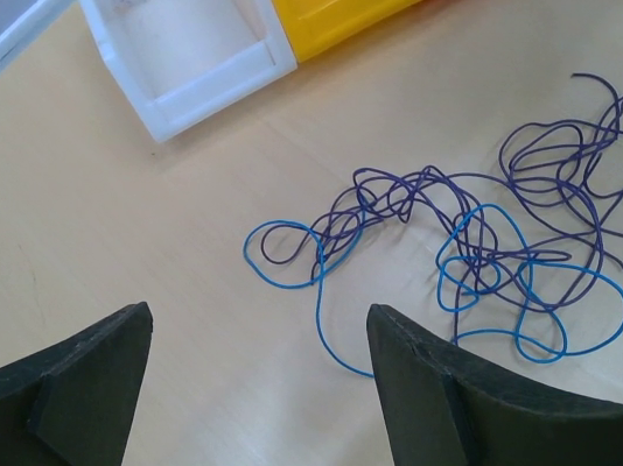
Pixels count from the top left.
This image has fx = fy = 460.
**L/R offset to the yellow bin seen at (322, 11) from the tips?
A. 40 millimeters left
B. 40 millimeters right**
B

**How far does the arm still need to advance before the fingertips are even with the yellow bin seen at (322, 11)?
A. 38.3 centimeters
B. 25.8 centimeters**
B

